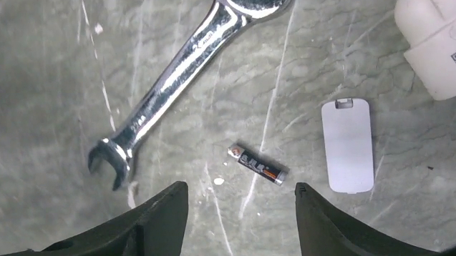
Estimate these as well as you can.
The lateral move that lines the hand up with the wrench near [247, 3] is 0.3 cm right.
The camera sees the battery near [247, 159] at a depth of 21.4 cm.
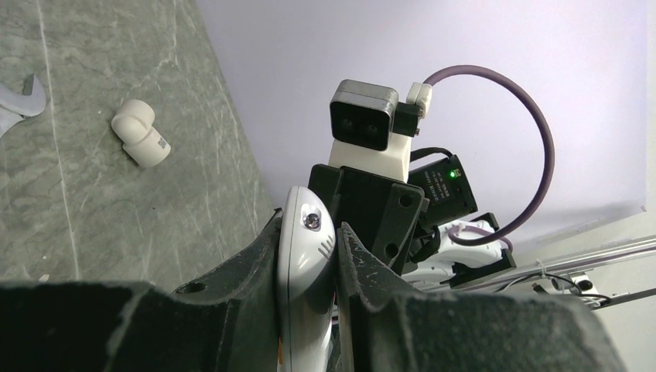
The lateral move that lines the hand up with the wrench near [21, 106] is 22.4 cm left.
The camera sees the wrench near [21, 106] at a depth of 24.7 cm.
